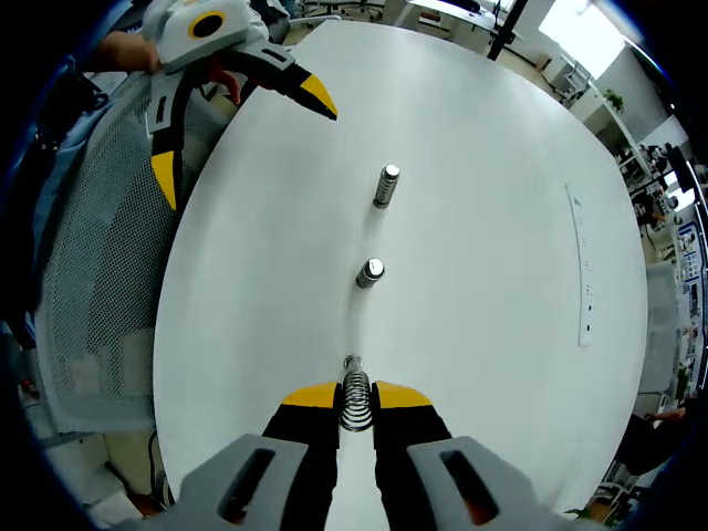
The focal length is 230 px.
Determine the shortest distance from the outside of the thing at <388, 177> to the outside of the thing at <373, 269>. 6.7 cm
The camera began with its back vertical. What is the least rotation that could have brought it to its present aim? 76°
